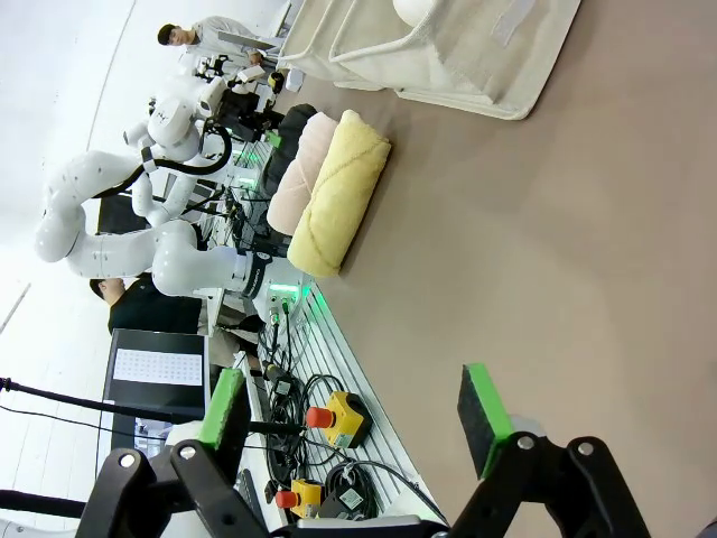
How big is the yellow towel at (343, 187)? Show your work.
Actual span: about 21.6 cm
Endpoints: (309, 274), (368, 126)
Span in the image = sqrt((368 - 309)^2 + (274 - 126)^2) = 159 px
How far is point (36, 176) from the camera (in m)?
3.739
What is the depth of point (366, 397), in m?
0.706
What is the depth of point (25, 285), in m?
2.892
